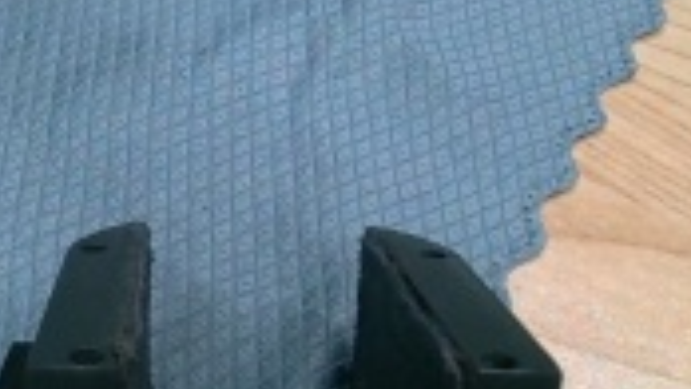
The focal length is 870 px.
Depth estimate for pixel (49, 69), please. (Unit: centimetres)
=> 13.5 cm from the camera.
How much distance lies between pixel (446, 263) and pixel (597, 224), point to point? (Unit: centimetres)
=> roughly 5.2 cm
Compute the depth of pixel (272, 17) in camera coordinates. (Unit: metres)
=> 0.149 m.
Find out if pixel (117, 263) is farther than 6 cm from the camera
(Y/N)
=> Y
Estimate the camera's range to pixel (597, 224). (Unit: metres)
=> The camera is 0.135 m from pixel (597, 224).
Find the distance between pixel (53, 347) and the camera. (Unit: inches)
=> Roughly 2.7 in.
